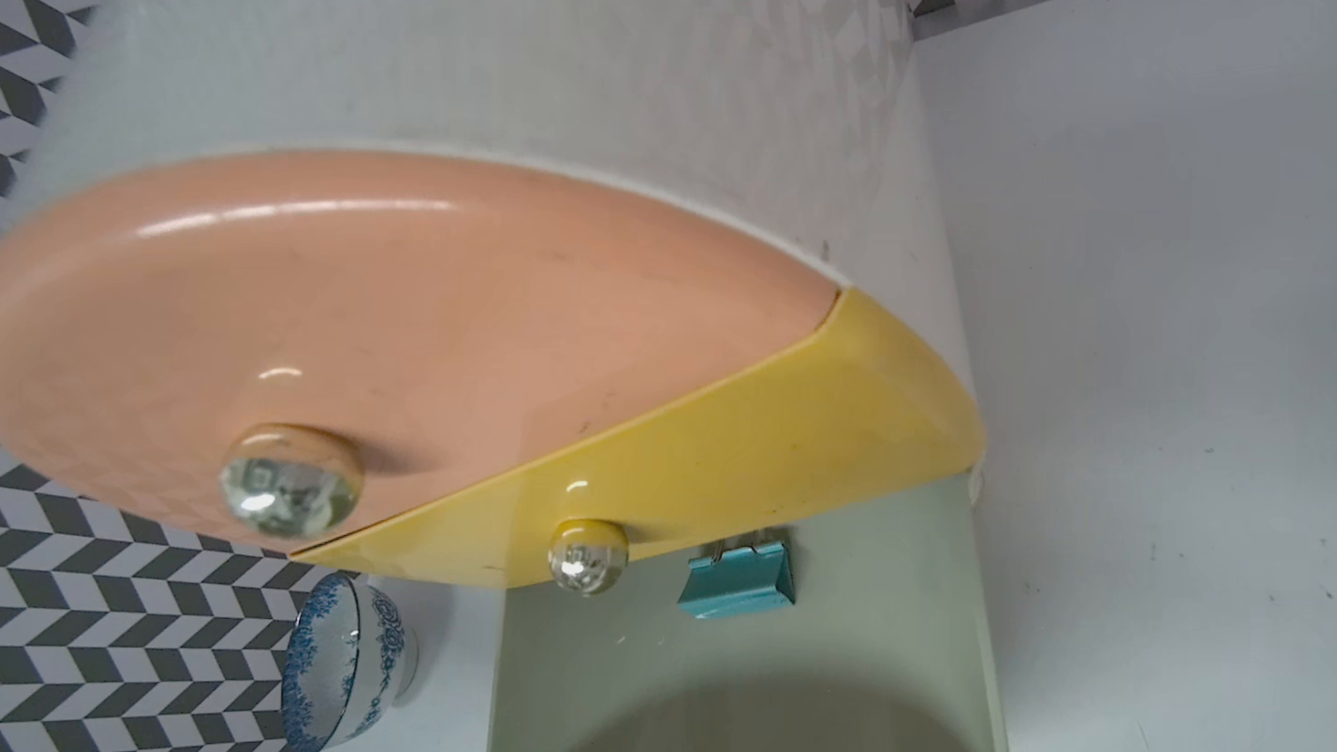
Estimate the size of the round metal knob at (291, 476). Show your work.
Physical span ≈ 1.8 cm
Edges: (279, 538), (302, 427)
Apparent span = √((302 - 279)² + (538 - 427)²) = 113 px
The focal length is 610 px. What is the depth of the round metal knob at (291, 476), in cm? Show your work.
Distance from the camera = focal length · physical span / apparent span = 610 · 1.8 / 113 = 9.7 cm
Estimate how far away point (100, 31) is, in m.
0.09
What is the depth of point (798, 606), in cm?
25.8
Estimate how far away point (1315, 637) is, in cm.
18.8
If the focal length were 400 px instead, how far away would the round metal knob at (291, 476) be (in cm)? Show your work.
Distance from the camera = focal length · physical span / apparent span = 400 · 1.8 / 113 = 6.4 cm
